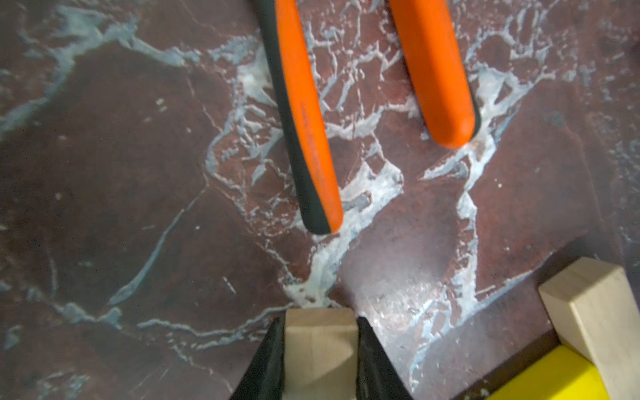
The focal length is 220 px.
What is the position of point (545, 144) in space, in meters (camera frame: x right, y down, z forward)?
(0.109, -0.025, 0.108)

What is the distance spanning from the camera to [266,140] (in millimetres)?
94

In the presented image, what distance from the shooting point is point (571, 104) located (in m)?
0.108

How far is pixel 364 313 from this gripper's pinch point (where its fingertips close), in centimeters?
2.2

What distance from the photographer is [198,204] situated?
0.092 meters

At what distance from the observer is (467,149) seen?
10.3 cm

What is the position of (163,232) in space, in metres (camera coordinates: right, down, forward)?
(-0.064, 0.012, 0.091)

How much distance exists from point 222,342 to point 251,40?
0.119 m

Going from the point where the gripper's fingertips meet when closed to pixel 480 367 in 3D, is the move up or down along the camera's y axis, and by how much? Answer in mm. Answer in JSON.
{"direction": "down", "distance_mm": 28}

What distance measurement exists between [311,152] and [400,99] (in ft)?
0.176

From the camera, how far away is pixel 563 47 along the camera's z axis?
0.106 m

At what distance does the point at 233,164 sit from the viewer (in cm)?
9.3

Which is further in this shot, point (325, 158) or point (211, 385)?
point (211, 385)

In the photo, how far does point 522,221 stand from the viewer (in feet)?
0.357

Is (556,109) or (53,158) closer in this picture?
(53,158)

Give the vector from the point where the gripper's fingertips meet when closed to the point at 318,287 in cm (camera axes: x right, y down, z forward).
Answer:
(-0.1, -1.4, 0.4)

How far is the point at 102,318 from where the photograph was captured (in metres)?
0.091

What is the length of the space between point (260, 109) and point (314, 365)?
0.096 m

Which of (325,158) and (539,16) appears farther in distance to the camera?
(539,16)

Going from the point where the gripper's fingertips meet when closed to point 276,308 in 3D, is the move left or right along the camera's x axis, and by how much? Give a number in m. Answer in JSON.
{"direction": "left", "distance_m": 0.019}

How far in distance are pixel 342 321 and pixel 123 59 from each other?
12.7cm

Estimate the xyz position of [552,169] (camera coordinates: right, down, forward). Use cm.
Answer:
(11.3, -1.4, 10.9)

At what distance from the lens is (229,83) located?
0.091m

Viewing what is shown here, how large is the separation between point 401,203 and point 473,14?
85 mm
